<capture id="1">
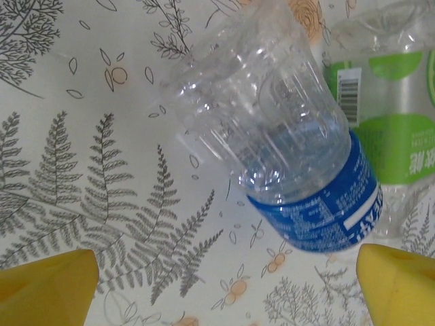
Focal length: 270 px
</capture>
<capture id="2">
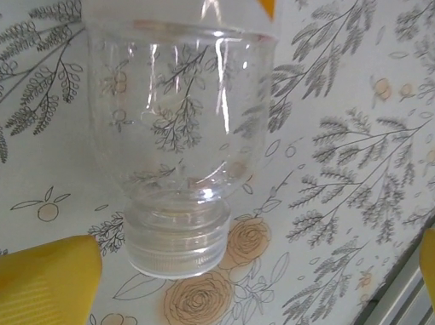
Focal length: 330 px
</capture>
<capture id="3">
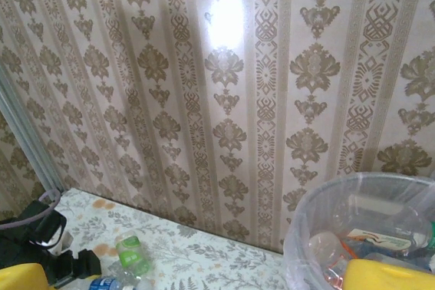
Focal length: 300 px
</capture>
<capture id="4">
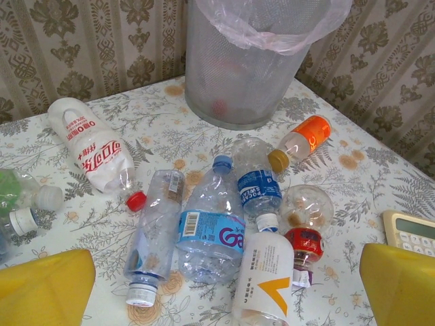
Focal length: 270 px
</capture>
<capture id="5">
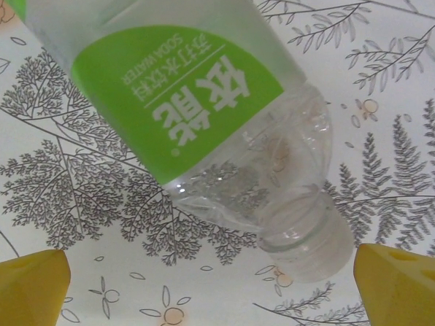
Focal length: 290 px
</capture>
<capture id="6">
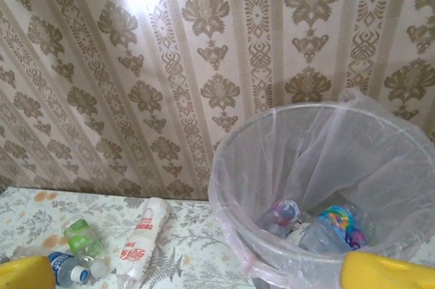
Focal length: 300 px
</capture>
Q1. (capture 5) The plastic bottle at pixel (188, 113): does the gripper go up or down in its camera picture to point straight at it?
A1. up

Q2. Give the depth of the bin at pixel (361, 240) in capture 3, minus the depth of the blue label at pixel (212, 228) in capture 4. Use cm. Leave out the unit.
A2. 7.1

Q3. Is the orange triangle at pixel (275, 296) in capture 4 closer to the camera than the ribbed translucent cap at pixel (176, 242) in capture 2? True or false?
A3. false

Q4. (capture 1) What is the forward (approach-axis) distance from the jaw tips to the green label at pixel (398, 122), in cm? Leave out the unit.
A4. 6.8

